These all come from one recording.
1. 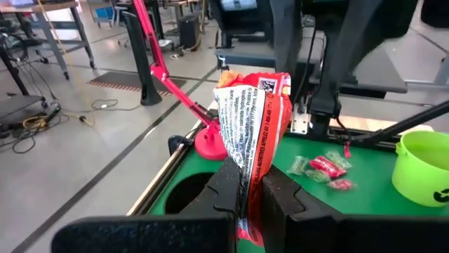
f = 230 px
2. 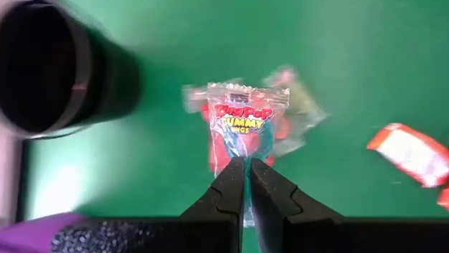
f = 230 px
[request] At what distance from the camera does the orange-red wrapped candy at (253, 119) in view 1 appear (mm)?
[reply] 91
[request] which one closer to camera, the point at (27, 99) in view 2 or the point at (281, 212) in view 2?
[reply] point at (281, 212) in view 2
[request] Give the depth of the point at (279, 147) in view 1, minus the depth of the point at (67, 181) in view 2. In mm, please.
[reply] 298
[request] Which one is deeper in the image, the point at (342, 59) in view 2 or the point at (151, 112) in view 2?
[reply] point at (151, 112) in view 2
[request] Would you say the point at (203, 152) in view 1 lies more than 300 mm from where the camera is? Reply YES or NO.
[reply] YES
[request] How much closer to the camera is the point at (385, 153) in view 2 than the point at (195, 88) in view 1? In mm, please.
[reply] 2899
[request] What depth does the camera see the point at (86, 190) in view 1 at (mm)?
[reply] 1688
